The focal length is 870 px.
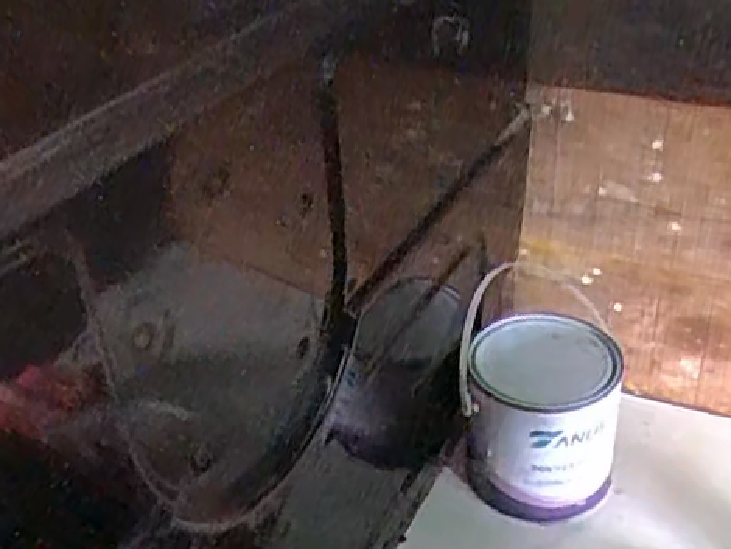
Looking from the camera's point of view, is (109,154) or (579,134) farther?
(579,134)

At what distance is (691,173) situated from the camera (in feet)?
2.688

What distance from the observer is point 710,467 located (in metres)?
0.893

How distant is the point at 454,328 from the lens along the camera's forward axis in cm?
84.2

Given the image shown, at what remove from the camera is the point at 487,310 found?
1010 millimetres

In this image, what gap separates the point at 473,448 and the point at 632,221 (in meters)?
0.283

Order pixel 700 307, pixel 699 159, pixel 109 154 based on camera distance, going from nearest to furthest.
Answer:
pixel 109 154 → pixel 699 159 → pixel 700 307

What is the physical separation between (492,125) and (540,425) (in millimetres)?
288

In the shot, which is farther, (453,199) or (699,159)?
(453,199)

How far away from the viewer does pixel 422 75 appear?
2.606 feet

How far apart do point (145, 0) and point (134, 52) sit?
3.5 cm

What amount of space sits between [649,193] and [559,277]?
0.469ft

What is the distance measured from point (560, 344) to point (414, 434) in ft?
0.571

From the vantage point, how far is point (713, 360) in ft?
2.992

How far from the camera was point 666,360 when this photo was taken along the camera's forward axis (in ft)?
3.068

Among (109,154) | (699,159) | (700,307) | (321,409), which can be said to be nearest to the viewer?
(109,154)

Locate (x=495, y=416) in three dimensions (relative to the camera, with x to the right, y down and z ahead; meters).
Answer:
(0.121, 0.131, 0.797)

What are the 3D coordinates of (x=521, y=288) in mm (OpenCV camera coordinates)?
(178, 16, 979)

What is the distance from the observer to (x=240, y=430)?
63.5cm

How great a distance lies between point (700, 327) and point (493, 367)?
25.5cm

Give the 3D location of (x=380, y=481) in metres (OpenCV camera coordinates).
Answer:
(0.015, 0.211, 0.878)

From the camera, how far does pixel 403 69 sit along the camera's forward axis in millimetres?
799

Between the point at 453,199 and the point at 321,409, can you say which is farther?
the point at 453,199
